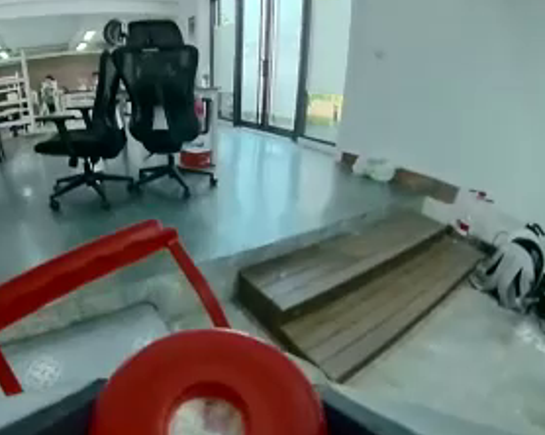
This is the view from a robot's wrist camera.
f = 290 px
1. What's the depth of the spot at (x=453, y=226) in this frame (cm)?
241 centimetres or so.
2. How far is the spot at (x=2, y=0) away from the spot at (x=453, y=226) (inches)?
Looks like 286 inches.
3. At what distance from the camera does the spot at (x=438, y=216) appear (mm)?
2582 millimetres from the camera.
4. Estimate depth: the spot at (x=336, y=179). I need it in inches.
I'd estimate 109 inches.
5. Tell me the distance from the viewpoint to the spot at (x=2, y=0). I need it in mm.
The depth is 3224 millimetres.
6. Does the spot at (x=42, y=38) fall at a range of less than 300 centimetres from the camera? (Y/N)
N.
